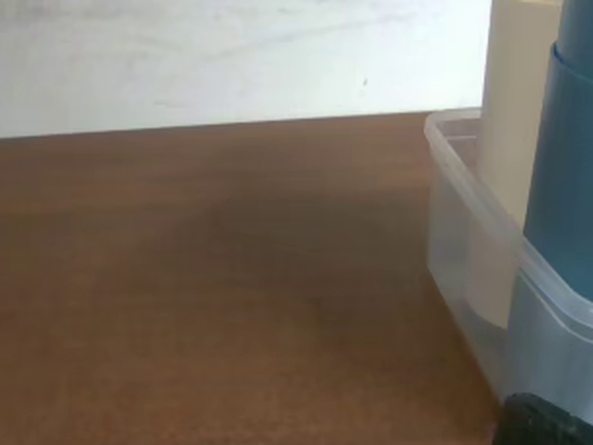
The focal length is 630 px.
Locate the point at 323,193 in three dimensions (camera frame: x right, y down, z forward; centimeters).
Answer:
(1.9, -2.3, 50.1)

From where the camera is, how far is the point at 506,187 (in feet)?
1.048

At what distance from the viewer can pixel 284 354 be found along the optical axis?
34.9 cm

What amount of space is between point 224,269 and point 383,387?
134mm

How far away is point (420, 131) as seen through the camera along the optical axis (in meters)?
0.603

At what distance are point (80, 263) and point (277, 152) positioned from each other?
0.215 m

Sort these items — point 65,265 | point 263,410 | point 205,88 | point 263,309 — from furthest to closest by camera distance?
point 205,88 → point 65,265 → point 263,309 → point 263,410

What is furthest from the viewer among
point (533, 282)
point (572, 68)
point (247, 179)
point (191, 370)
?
point (247, 179)

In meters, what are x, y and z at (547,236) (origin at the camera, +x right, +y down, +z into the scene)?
(0.094, 0.005, 0.257)

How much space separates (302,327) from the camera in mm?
370

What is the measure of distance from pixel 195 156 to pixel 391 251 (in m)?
0.209

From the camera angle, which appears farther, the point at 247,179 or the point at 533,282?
the point at 247,179

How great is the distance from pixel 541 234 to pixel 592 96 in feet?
0.210

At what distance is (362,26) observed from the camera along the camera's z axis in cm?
59.7

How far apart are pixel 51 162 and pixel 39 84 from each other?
88 millimetres

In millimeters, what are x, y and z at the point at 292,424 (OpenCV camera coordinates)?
(-3, 97, 310)

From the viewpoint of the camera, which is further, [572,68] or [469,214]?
[469,214]

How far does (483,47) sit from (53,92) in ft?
1.352

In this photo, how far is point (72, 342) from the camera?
1.153 ft

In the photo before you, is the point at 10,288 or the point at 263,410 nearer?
the point at 263,410

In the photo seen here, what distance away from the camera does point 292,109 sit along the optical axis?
0.630 metres

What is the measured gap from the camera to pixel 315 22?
0.589m

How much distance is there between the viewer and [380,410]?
1.048 ft
